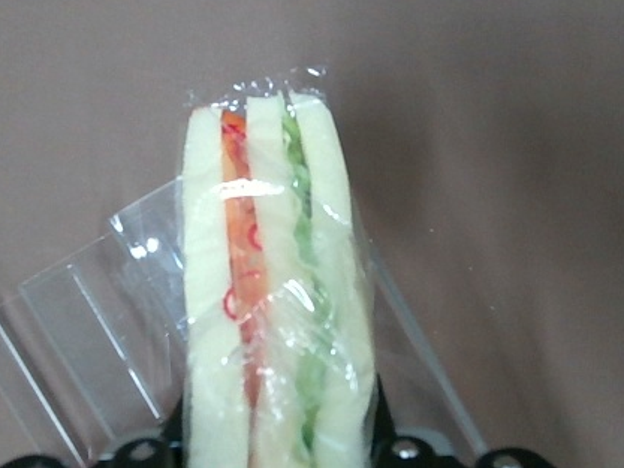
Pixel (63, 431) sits 389 mm from the camera.
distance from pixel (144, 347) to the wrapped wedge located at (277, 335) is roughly 273 mm
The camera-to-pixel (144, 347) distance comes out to 377 mm.
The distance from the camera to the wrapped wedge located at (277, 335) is 128 mm.
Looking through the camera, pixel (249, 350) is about 127 mm away.
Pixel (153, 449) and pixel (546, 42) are 319 mm apart.
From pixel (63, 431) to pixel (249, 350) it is 319 mm.
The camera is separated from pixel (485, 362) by 363 mm.
